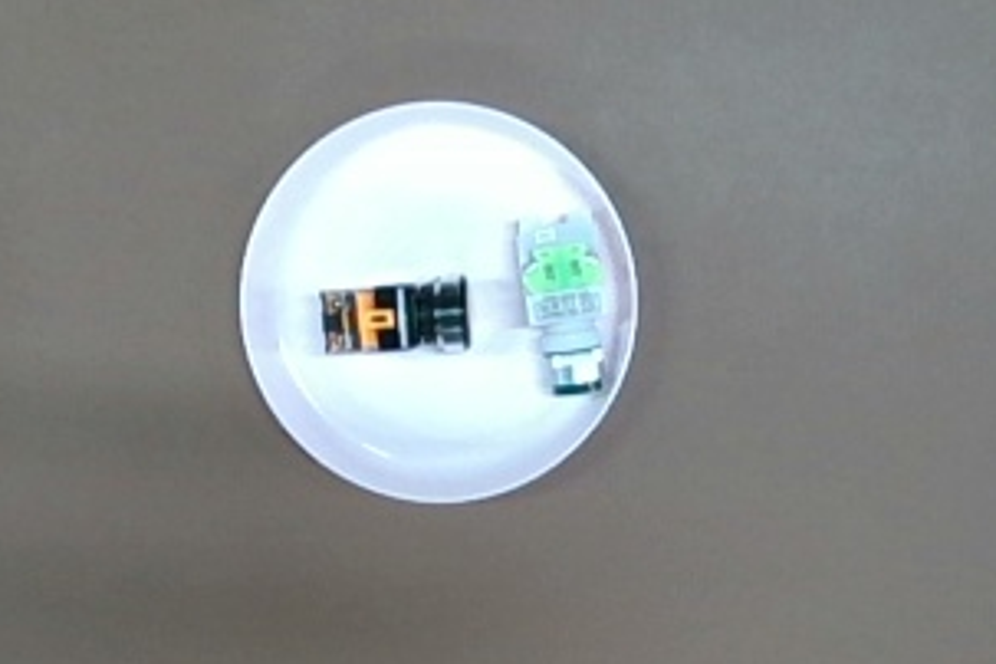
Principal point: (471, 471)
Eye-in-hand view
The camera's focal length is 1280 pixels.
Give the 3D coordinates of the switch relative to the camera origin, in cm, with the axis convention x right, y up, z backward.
(-3.5, 7.1, -57.2)

